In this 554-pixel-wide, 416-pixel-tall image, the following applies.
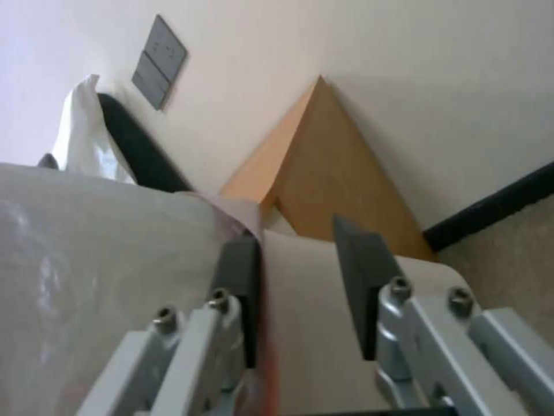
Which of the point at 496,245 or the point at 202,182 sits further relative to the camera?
the point at 202,182

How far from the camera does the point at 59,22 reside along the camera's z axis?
69.8 cm

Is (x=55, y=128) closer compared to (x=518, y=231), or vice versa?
(x=518, y=231)

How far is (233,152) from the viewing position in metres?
0.720

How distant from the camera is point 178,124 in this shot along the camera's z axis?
2.411 ft

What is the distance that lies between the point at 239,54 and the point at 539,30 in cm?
51.6

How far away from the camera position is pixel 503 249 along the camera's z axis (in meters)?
0.552

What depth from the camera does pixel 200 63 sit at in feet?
2.087

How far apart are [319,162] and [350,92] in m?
0.198

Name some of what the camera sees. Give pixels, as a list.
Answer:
- garbage bag (103,248)
- trash can (299,329)

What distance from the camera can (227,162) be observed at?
2.432 feet

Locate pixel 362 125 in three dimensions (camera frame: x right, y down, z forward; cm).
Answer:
(17.4, -13.1, 58.8)

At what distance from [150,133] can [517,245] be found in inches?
34.41

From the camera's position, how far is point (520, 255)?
1.713 ft

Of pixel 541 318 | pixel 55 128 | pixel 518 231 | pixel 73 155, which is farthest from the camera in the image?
pixel 55 128

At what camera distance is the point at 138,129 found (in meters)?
0.769

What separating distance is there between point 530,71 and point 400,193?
265 millimetres

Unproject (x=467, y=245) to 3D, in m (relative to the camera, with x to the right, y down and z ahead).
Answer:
(0.416, 0.061, 0.615)
